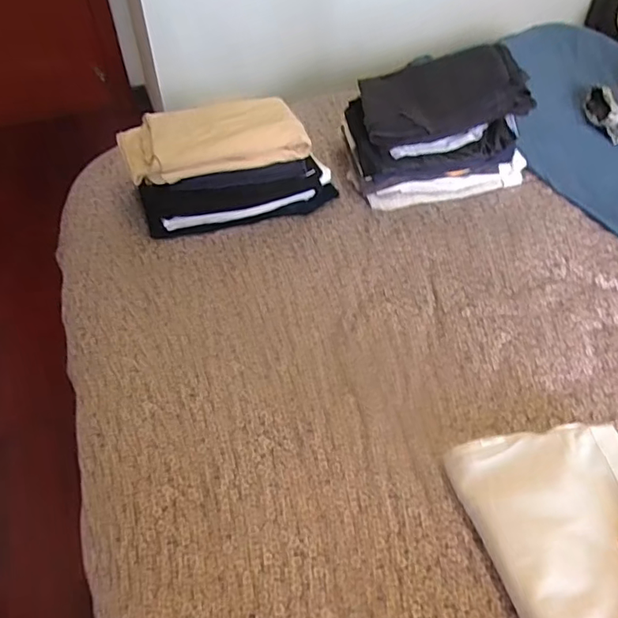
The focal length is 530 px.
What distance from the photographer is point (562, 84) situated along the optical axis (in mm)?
1063

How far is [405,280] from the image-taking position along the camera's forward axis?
30.32 inches

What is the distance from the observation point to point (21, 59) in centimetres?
214.6

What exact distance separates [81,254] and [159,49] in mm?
901

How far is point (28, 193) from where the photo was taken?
230.9 centimetres

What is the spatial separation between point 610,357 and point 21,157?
92.68 inches

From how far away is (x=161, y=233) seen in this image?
849mm

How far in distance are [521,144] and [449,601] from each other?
2.620 feet

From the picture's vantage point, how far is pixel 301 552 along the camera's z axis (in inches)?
20.51

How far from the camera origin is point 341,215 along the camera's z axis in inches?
34.79

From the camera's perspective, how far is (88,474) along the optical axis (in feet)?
1.985

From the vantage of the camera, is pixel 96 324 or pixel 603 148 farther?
pixel 603 148

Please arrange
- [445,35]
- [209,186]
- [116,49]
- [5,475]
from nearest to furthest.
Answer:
[209,186], [5,475], [445,35], [116,49]

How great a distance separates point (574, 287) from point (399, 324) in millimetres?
265

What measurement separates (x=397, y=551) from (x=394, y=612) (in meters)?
0.054

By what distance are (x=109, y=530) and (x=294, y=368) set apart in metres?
0.270

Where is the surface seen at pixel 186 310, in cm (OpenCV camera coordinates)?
(-16.8, 0.3, 72.9)

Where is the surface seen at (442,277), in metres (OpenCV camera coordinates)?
(0.193, -0.045, 0.769)

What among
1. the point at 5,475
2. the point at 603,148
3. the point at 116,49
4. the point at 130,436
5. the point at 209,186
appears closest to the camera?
the point at 130,436

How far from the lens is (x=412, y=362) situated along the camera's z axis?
668 millimetres

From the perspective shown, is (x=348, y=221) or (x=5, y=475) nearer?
(x=348, y=221)

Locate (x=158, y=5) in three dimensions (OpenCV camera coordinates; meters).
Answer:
(-0.400, -0.808, 1.420)

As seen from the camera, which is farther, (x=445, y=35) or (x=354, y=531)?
(x=445, y=35)
